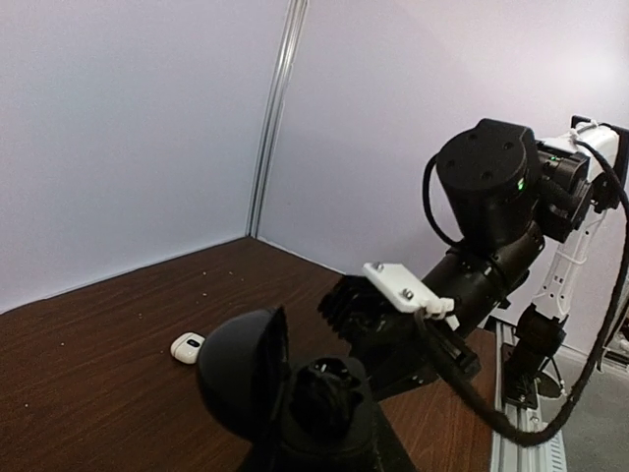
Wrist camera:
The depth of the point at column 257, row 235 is 39 inches.
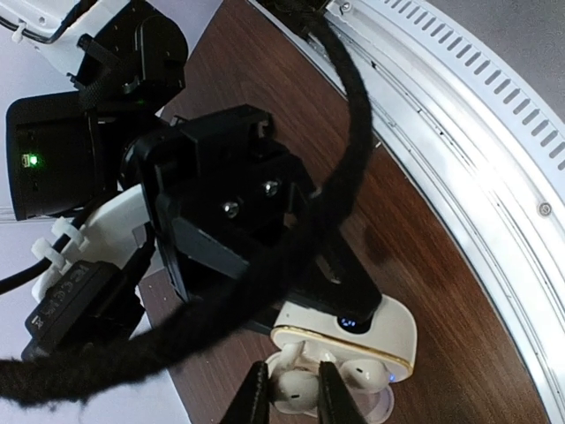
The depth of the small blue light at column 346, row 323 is 4 inches.
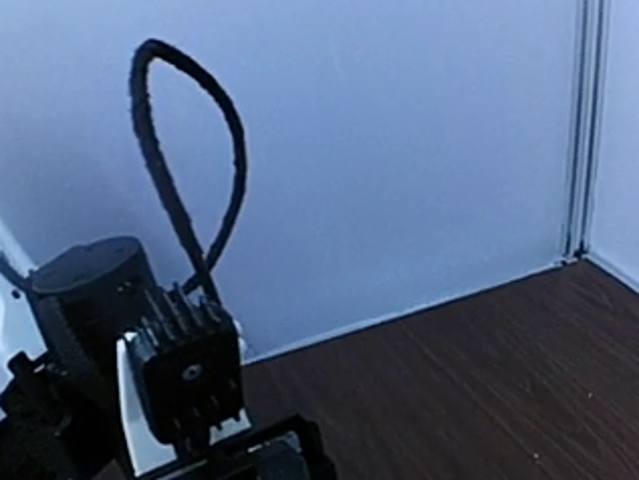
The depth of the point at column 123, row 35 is 25 inches.
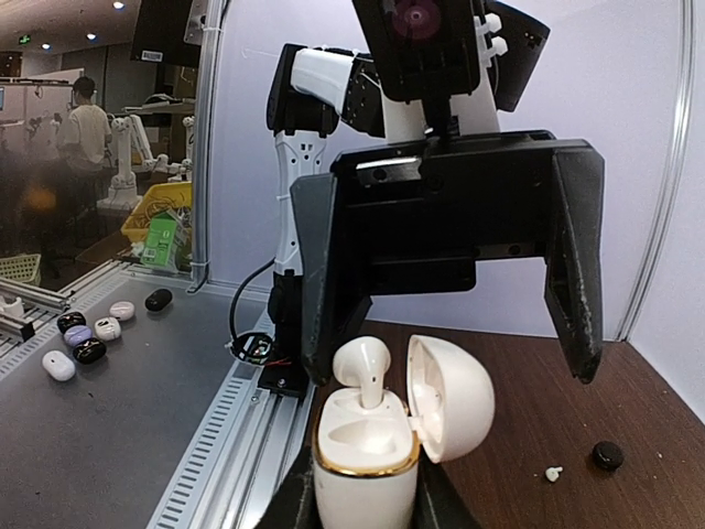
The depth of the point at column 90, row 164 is 96 inches.
